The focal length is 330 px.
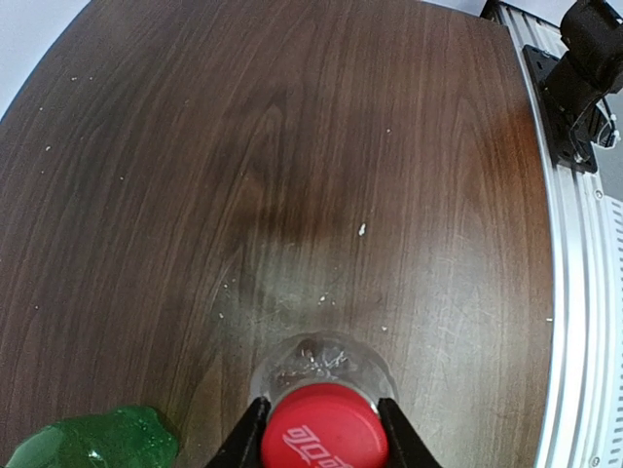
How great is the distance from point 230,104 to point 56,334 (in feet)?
0.879

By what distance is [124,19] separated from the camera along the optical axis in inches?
13.69

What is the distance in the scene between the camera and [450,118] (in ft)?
0.957

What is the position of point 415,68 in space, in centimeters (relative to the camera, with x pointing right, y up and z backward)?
(10.3, 19.0, -31.2)

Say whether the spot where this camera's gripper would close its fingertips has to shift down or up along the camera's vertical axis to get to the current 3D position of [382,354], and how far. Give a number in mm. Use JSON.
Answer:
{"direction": "down", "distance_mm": 26}

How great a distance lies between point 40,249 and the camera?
24.0 centimetres

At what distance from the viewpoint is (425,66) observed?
31.4 centimetres

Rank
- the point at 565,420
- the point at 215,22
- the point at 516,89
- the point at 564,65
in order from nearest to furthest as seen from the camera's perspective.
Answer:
the point at 565,420 < the point at 564,65 < the point at 516,89 < the point at 215,22

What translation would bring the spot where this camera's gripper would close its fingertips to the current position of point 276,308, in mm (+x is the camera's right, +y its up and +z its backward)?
(-32, 6, -140)

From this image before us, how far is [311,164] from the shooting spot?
27.0 centimetres

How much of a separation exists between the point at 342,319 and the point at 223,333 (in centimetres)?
8.7

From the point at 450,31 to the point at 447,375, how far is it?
15.68 inches

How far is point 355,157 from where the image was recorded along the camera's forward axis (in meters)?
0.273

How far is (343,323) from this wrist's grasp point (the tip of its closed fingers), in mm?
139

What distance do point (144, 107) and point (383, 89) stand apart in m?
0.247

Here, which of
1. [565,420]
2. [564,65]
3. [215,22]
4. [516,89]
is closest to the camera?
[565,420]

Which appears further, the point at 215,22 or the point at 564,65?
the point at 215,22

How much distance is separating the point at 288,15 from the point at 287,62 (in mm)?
98

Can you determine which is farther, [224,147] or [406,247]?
[224,147]

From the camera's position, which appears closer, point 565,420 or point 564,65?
point 565,420

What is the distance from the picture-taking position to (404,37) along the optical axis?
33.0 cm

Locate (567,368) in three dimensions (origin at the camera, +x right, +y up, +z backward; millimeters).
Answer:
(217, -109, -218)

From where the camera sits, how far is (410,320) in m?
0.232

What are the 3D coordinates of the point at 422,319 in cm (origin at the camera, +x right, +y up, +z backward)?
(7.7, -5.6, -23.2)

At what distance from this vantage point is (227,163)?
269 mm

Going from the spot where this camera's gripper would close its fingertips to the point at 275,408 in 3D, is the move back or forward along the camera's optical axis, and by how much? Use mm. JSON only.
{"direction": "back", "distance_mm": 25}

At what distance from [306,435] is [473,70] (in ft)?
1.301
